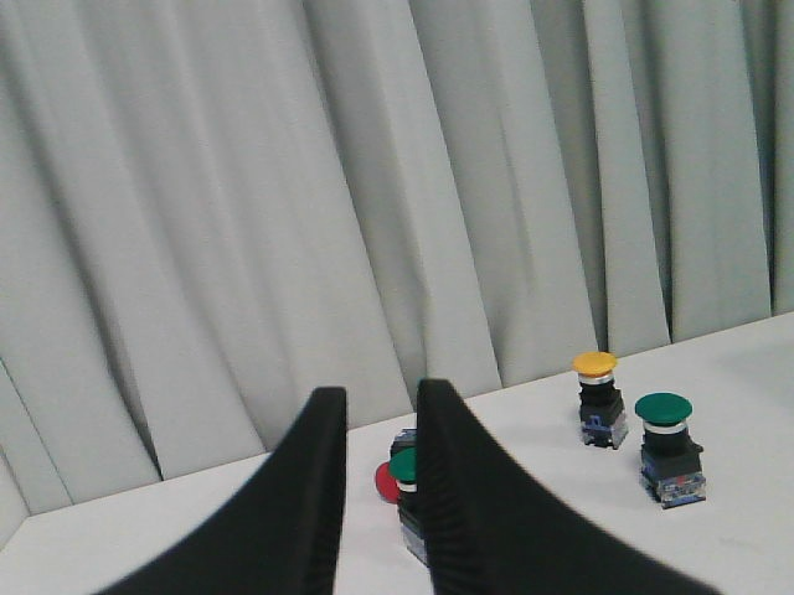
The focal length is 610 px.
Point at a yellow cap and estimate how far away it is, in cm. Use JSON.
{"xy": [593, 365], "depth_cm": 53.0}
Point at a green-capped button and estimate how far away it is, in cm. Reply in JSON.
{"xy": [660, 408], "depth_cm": 44.3}
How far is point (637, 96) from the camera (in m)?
0.634
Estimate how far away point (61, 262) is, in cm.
59.7
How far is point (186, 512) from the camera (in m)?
0.605
